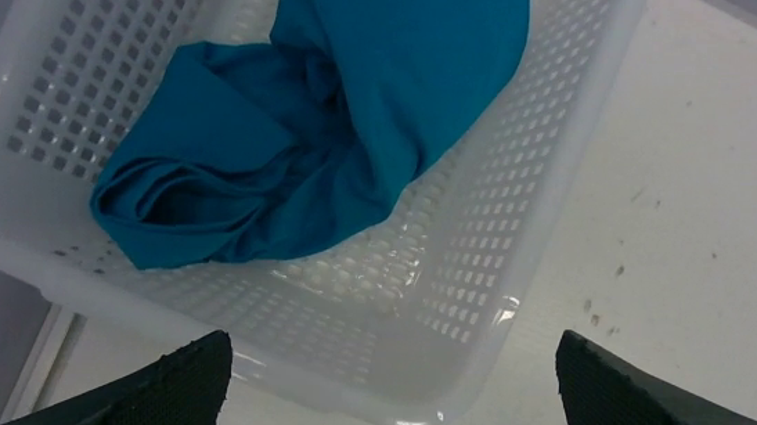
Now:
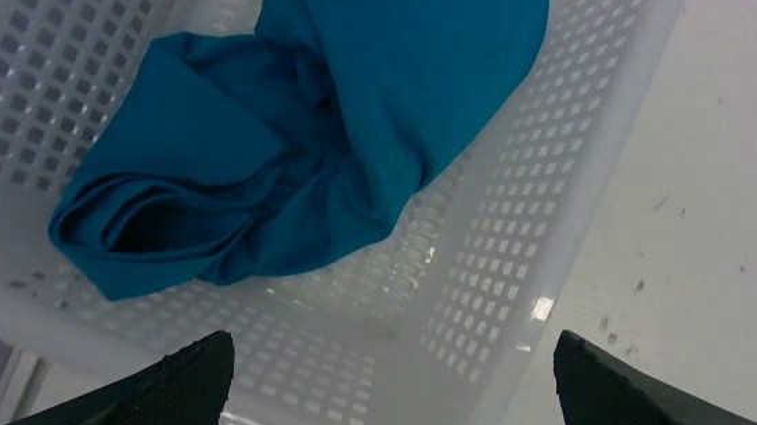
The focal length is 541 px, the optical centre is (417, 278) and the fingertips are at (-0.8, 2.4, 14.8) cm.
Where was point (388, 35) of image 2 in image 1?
[387, 36]
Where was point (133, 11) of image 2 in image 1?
[161, 21]
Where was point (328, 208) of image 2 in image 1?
[333, 195]
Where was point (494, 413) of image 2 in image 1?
[484, 371]
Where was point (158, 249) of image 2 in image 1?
[184, 223]
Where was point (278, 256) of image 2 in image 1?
[288, 239]
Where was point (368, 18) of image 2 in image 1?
[370, 22]
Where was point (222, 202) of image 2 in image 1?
[238, 187]
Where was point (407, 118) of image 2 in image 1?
[405, 110]
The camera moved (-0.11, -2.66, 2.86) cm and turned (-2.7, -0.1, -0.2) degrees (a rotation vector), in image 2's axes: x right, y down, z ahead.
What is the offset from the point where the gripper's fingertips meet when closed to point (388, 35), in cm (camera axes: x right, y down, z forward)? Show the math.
Match in image 1: (387, 36)
Lens distortion: small
With the camera's turn undone = (387, 36) rotated by (2.7, 0.1, 0.2) degrees = (388, 5)
Shift in y = 5 - 35 = -30 px
Pixels from centre = 5 - 278 = -273 px
Depth = (focal length * move down - pixels from centre * move ahead) / shift = (541 * (-2.66) - (-273) * 2.86) / (-30) = (-1439.06 - (-780.78)) / (-30) = -658.28 / (-30) = 21.9 cm
Right of the camera = (x - centre x) * depth / focal length = (388 - 417) * 21.9 / 541 = -1.2 cm
Down from the camera = (y - centre y) * depth / focal length = (35 - 278) * 21.9 / 541 = -9.8 cm
Offset = (right, down, depth) - fingertips = (-1.2, -9.8, 21.9) - (-0.8, 2.4, 14.8) = (-0.4, -12.2, 7.1) cm
Between the fingers? no
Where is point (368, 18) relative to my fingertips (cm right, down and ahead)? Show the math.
Match in image 1: (370, 22)
Lens distortion: small
With the camera's turn undone = (370, 22) rotated by (2.7, 0.1, 0.2) degrees = (371, -10)
Shift in y = -10 - 18 = -28 px
Pixels from centre = -10 - 278 = -288 px
Depth = (focal length * move down - pixels from centre * move ahead) / shift = (541 * (-2.66) - (-288) * 2.86) / (-28) = (-1439.06 - (-823.68)) / (-28) = -615.38 / (-28) = 22.0 cm
Right of the camera = (x - centre x) * depth / focal length = (368 - 417) * 22.0 / 541 = -2.0 cm
Down from the camera = (y - centre y) * depth / focal length = (18 - 278) * 22.0 / 541 = -10.6 cm
Offset = (right, down, depth) - fingertips = (-2.0, -10.6, 22.0) - (-0.8, 2.4, 14.8) = (-1.2, -13.0, 7.2) cm
Between the fingers? no
